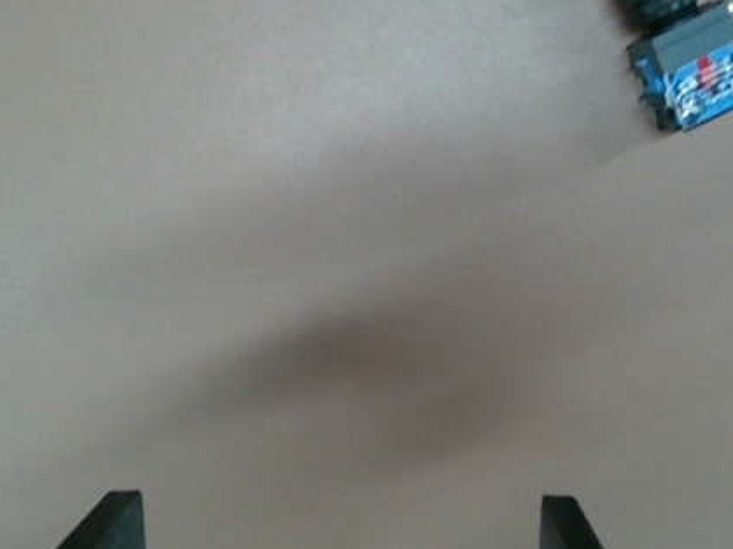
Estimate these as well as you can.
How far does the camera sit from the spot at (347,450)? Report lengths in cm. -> 32.5cm
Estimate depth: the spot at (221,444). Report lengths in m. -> 0.327m
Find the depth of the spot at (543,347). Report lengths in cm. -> 31.0cm
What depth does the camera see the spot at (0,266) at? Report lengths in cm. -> 31.3cm
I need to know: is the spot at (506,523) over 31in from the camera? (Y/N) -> N
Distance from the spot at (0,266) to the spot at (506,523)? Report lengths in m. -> 0.267m
